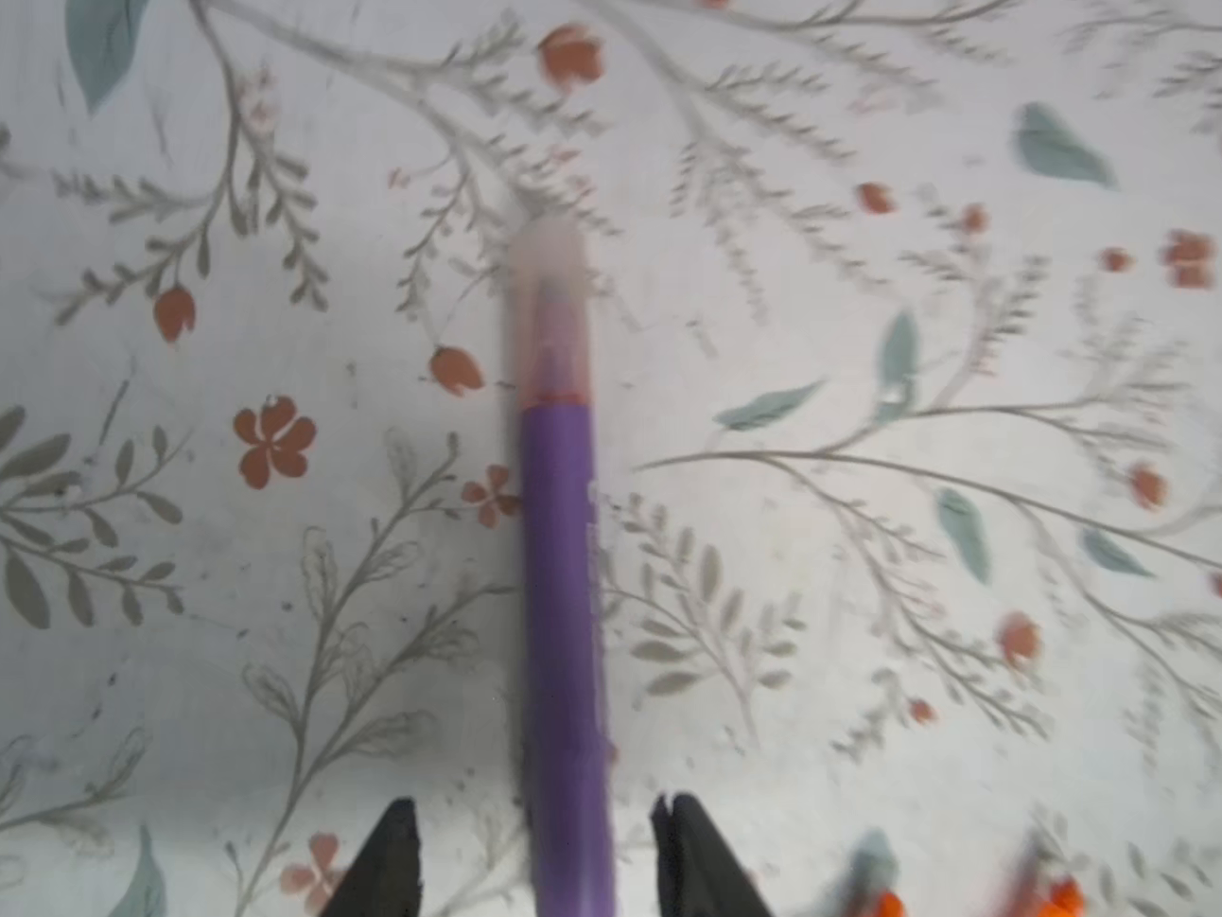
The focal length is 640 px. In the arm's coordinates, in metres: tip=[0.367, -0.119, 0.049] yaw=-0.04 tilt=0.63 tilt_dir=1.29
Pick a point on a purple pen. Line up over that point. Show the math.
Purple pen: pixel (567, 699)
Where the gripper would land: (509, 761)
Error right in the picture ≈ 0.008 m
Error up in the picture ≈ 0.013 m
Picture right, in the arm's axes = (cos(yaw), sin(yaw)) = (cos(-0.04), sin(-0.04)) = (0.999, -0.040)
Picture up, in the arm's axes = (-sin(yaw), cos(yaw)) = (0.040, 0.999)
Move = error right × picture right + error up × picture up = 0.008 × (0.999, -0.040) + 0.013 × (0.040, 0.999) = (0.009, 0.013) m
Target = tip + move = (0.367, -0.119) + (0.009, 0.013) = (0.376, -0.106) m
Distance to move = √(0.009² + 0.013²) = 0.016 m
Lined up before moving (within 0.02 m)? 0.016 < 0.02, so yes
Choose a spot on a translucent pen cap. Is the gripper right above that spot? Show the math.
Translucent pen cap: pixel (548, 262)
Where the gripper would land: (509, 761)
Error right in the picture ≈ 0.007 m
Error up in the picture ≈ 0.097 m
Picture right, in the arm's axes = (cos(yaw), sin(yaw)) = (cos(-0.04), sin(-0.04)) = (0.999, -0.040)
Picture up, in the arm's axes = (-sin(yaw), cos(yaw)) = (0.040, 0.999)
Move = error right × picture right + error up × picture up = 0.007 × (0.999, -0.040) + 0.097 × (0.040, 0.999) = (0.011, 0.097) m
Target = tip + move = (0.367, -0.119) + (0.011, 0.097) = (0.378, -0.022) m
Distance to move = √(0.011² + 0.097²) = 0.098 m
Lined up (within 0.02 m)? 0.098 ≥ 0.02, so no
